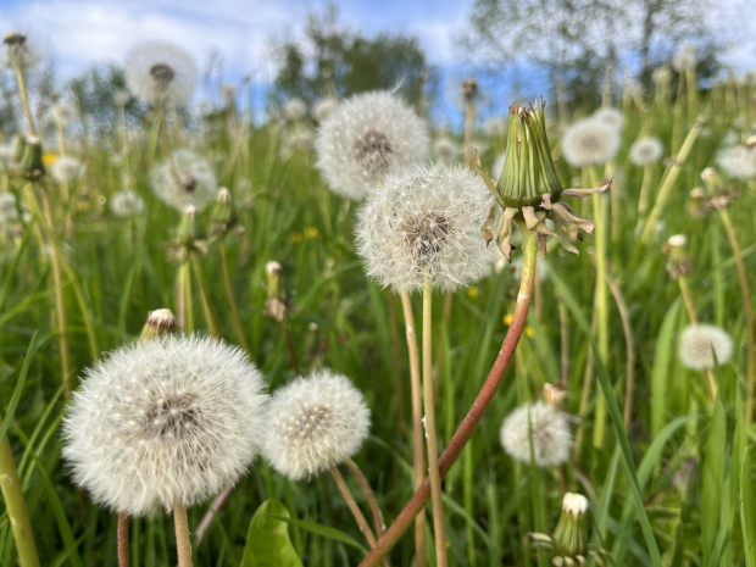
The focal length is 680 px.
(1) how far away is the dandelion stem at (431,429) from the camera in this shot
Use metres. A rough figure will do.
Solution: 0.17 m
(2) What's the depth to point (288,461) (metres)? A rough figure will do.
Solution: 0.22 m
(3) From the dandelion stem at (431,429), how far is point (167,351) (metres)? A rough figure will do.
Solution: 0.07 m
(4) Give the depth of the fluffy white sphere at (164,423) relative to the camera. Use metres. A rough figure will do.
Solution: 0.16 m
